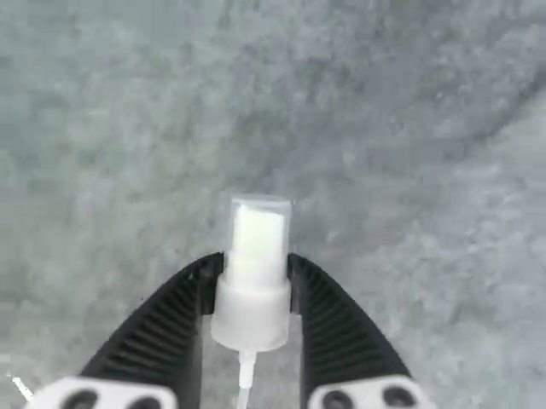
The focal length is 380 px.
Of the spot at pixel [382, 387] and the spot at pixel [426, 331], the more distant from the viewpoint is the spot at pixel [426, 331].
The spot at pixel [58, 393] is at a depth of 0.071 metres.
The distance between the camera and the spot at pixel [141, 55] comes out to 0.126 metres.
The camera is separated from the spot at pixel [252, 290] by 0.118 metres.
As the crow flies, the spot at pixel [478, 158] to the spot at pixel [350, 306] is 0.080 metres.
